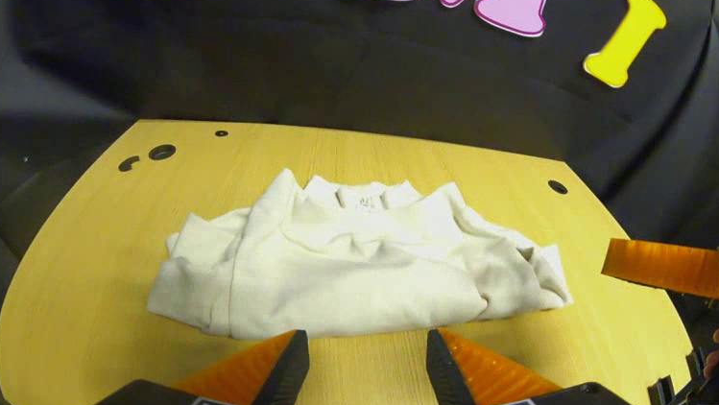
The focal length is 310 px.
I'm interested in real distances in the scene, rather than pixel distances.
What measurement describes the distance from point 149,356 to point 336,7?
54.7 centimetres

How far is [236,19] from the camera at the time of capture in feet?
1.16

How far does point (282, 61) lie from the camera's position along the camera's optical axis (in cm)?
43.1

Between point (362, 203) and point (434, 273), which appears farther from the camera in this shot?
point (362, 203)

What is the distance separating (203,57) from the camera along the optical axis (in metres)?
0.40

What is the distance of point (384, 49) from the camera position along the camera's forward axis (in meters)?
0.42

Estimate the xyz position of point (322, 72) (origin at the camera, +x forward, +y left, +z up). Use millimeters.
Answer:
(456, 62, 239)

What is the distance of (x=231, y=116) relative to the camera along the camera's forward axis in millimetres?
527

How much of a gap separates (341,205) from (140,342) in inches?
13.11

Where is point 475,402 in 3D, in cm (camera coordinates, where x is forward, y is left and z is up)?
(7.6, -3.8, -7.6)

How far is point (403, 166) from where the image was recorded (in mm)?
557

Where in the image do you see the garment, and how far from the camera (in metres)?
(351, 264), 0.349 metres

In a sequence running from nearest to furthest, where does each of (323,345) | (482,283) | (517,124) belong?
(323,345) → (482,283) → (517,124)

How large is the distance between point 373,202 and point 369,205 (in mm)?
12

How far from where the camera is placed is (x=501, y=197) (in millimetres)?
526

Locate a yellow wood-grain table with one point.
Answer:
[74,270]

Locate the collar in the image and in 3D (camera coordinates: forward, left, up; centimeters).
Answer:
[362, 198], at (44.9, -0.4, 0.7)

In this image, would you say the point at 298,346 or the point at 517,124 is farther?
the point at 517,124

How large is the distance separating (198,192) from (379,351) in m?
0.36

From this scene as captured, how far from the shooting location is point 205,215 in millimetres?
395
